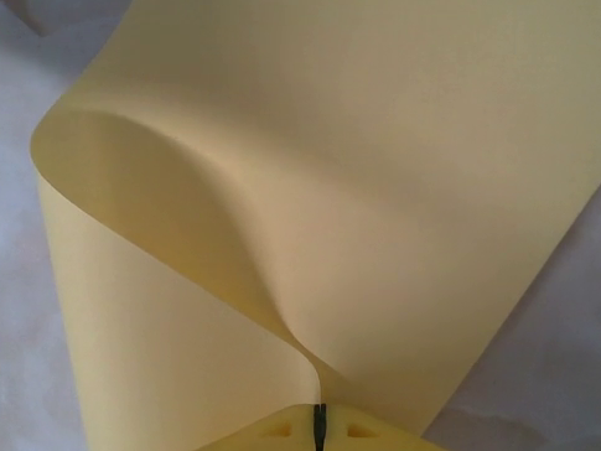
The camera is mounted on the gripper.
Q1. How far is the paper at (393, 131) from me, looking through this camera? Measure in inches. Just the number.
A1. 3.5

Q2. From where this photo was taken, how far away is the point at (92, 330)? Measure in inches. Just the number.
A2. 4.4

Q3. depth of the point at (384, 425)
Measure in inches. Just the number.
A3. 3.1

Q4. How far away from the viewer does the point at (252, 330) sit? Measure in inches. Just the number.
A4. 3.9

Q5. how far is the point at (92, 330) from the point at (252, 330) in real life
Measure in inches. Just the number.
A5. 1.6

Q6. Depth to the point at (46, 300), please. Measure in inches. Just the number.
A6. 4.6

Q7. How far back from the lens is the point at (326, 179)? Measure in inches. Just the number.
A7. 3.7

